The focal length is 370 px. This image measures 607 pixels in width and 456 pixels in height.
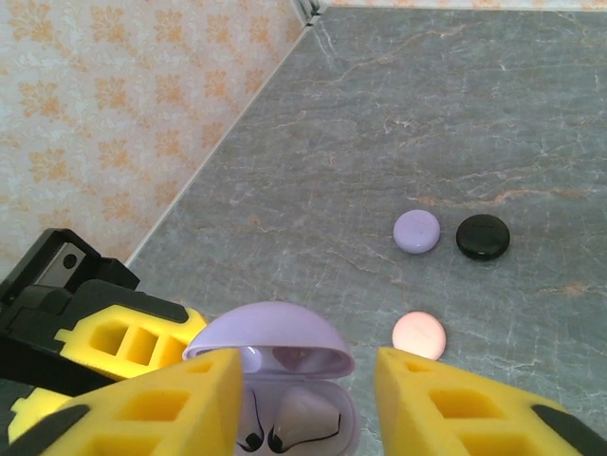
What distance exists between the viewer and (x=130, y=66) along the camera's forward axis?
1.896ft

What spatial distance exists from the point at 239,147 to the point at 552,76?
44.9 cm

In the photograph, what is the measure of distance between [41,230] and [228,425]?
63.1 centimetres

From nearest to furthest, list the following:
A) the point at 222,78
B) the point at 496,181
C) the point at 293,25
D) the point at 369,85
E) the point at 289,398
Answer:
the point at 289,398 < the point at 496,181 < the point at 369,85 < the point at 222,78 < the point at 293,25

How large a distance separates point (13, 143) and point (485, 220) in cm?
61.0

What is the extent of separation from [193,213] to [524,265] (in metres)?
0.467

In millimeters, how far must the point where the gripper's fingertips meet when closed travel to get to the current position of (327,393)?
23

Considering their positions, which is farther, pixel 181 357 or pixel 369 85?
pixel 369 85

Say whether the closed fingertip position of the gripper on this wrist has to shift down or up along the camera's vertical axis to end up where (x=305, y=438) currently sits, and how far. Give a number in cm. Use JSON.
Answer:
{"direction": "down", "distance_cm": 2.5}

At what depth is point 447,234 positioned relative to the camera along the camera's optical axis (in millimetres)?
400

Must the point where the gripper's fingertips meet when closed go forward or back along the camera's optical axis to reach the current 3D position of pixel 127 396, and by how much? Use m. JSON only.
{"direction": "back", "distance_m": 0.026}

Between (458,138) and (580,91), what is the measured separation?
0.134 m

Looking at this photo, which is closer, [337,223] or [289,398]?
[289,398]

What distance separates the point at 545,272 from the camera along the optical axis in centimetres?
34.2

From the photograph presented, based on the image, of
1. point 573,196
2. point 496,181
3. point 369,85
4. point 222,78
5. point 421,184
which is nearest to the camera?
point 573,196

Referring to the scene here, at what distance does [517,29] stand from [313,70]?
307 millimetres

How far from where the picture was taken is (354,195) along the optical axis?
1.563 feet

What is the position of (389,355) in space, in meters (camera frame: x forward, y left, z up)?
(0.084, -0.019, -0.030)

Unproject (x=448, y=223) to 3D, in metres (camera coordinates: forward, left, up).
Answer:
(0.405, -0.154, 0.001)

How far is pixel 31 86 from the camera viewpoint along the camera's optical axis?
0.499 m

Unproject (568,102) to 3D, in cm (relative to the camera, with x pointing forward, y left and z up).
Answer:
(40.9, -29.1, 13.7)

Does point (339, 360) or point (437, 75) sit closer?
point (339, 360)

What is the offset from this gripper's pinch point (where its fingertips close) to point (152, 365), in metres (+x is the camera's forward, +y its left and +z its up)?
(0.021, 0.048, -0.008)

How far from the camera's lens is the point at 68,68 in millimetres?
522

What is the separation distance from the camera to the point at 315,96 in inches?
23.68

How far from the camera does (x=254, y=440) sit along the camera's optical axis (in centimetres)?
10.2

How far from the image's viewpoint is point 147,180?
0.668 m
